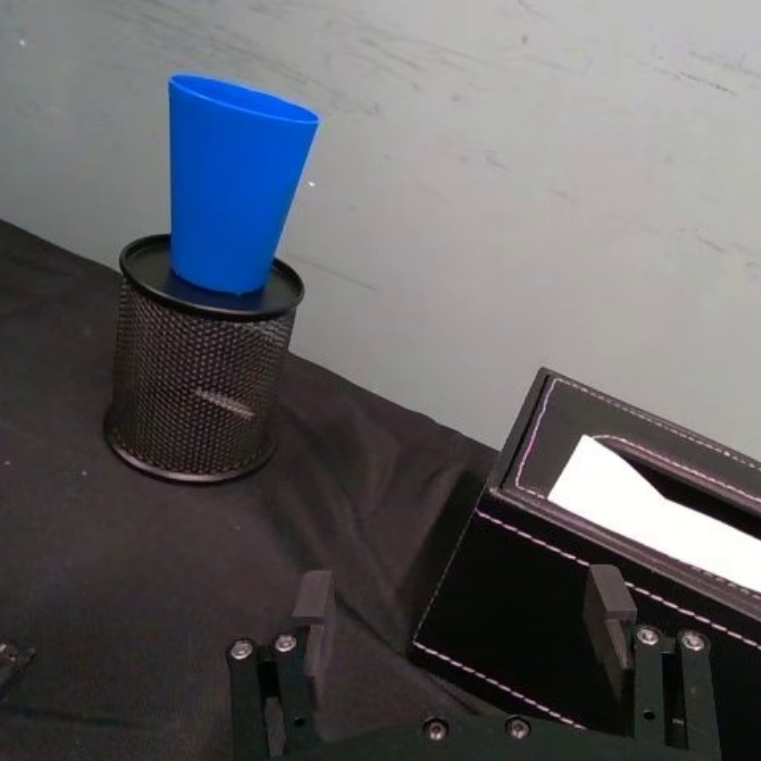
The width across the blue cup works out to 0.051 m.
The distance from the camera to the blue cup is 0.243 m.
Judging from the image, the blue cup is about 0.093 m long.
